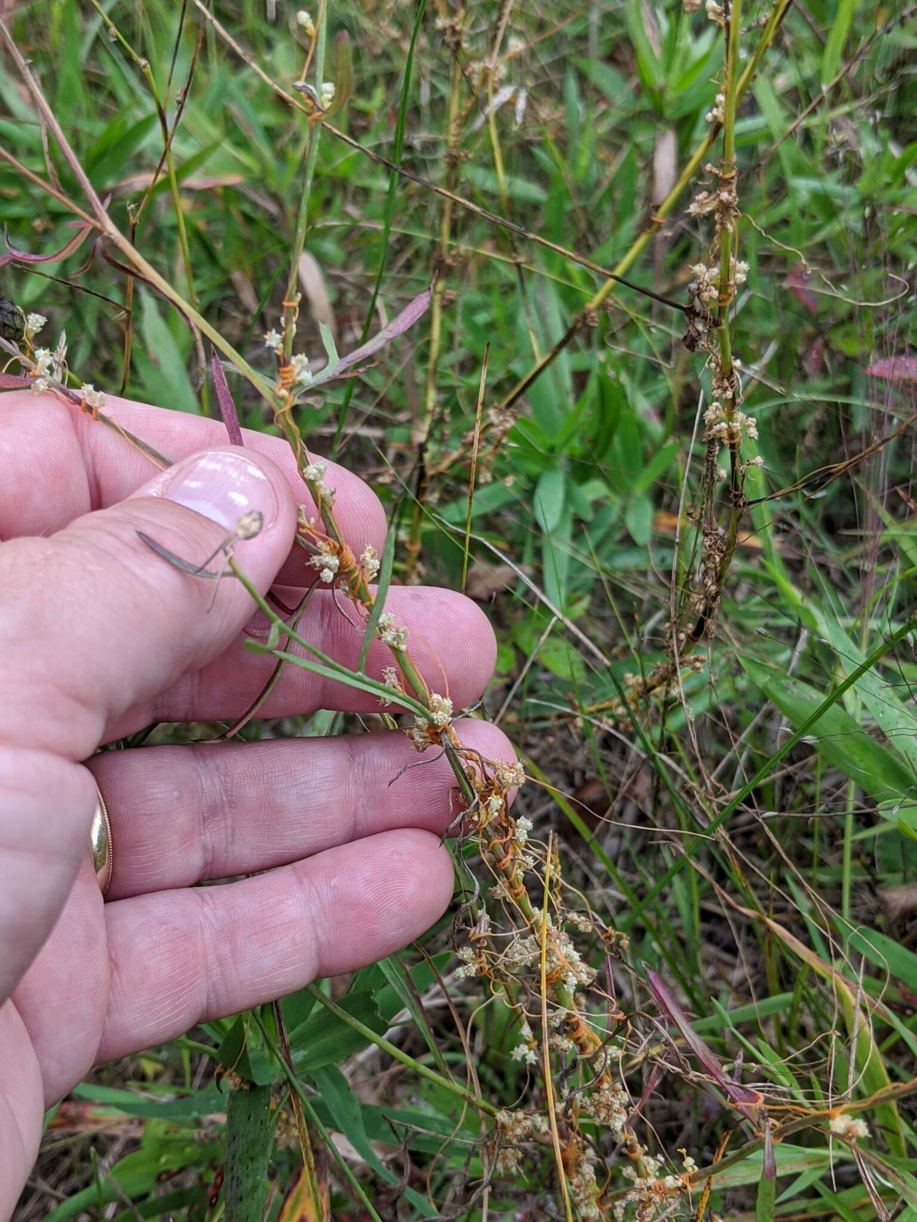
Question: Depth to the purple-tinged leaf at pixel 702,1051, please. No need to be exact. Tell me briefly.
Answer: The depth is 21 cm.

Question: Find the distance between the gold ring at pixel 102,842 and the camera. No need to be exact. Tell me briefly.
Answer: Looks like 25 cm.

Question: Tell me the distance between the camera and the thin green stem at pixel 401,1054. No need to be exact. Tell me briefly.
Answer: It's roughly 22 cm from the lens.

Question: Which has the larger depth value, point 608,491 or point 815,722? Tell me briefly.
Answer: It would be point 608,491.

